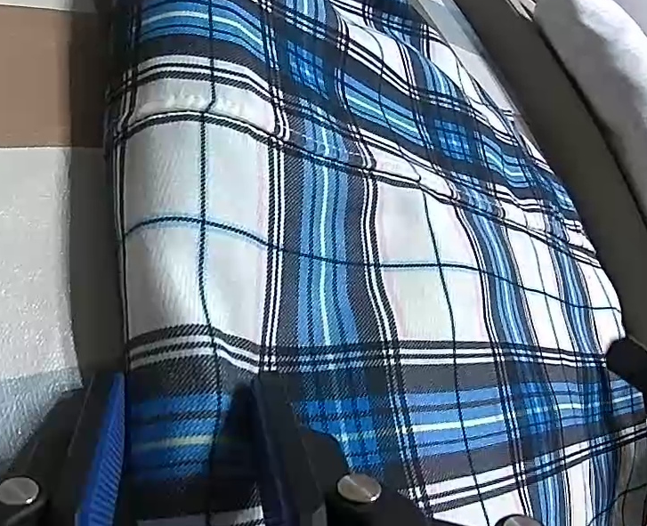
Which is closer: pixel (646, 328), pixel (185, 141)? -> pixel (185, 141)
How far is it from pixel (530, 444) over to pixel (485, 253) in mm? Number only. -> 76
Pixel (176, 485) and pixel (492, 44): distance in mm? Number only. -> 478
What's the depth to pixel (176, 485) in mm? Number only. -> 98
